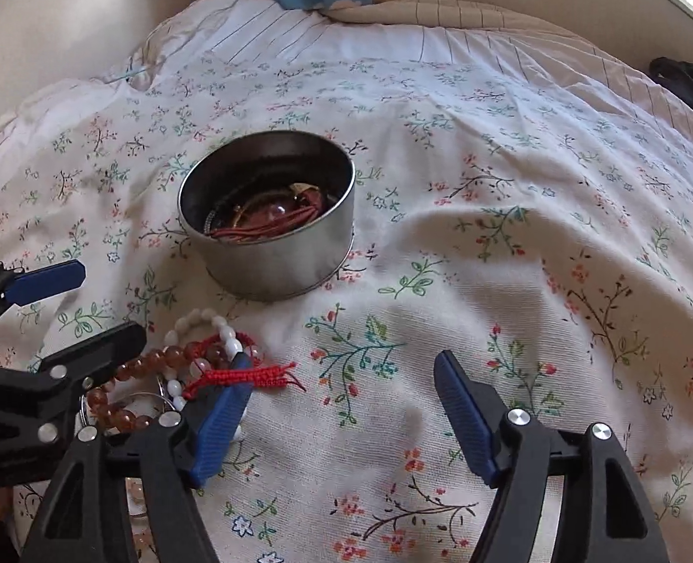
The distance from the flowered bedspread seen at <517, 205> to the round metal tin seen at <272, 255> is 14 centimetres.
The round metal tin seen at <272, 255> has a depth from the camera of 14 centimetres.
From the viewpoint of this photo, the spot at <273, 259> is 14 centimetres away.
The camera sees the flowered bedspread seen at <517, 205> at a depth of 16 centimetres.
From where the picture was taken, the spot at <454, 117> is about 22 centimetres away.
